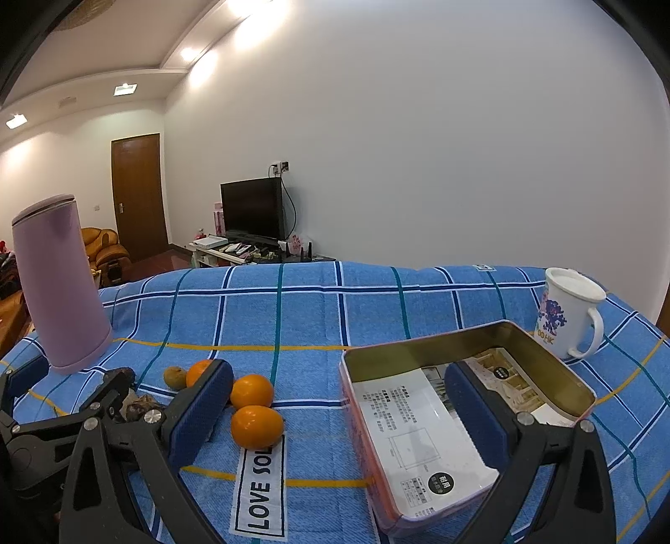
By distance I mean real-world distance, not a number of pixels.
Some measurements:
**Question:** Please compute the straight-line distance between the point at (363, 163) and the point at (215, 184). Tell me briefly.
**Answer:** About 1.76 meters, straight-line.

**Question:** Estimate the extra distance from the camera to the point at (349, 207) compared with the point at (374, 454). Tell me briefly.
**Answer:** Around 1.36 meters deeper.

**Question:** Is the point at (363, 163) less than 2 meters from the camera? (yes/no)
**Answer:** yes

**Question:** In this picture, how far from the camera is the point at (259, 105)? Tell me briefly.
**Answer:** The depth is 1.63 meters.

